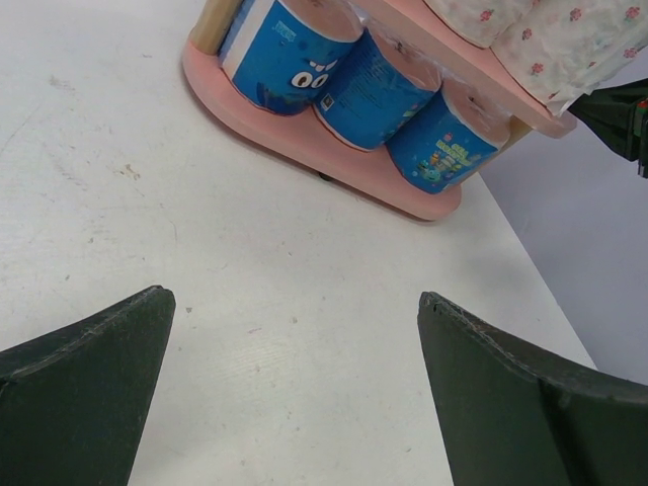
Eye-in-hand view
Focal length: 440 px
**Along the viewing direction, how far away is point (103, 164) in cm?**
The depth is 34.7 centimetres.

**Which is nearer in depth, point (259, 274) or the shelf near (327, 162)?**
It looks like point (259, 274) is nearer.

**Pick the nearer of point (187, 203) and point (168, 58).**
point (187, 203)

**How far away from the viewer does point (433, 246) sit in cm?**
Roughly 55.9 centimetres from the viewpoint.

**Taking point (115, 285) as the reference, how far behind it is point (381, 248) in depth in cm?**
That's about 19.1 centimetres.

